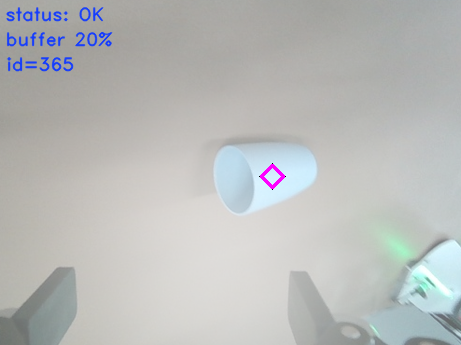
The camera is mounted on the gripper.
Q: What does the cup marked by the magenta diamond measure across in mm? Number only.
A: 72
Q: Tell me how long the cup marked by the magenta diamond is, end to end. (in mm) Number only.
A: 123
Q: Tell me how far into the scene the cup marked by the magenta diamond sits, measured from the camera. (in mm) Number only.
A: 385
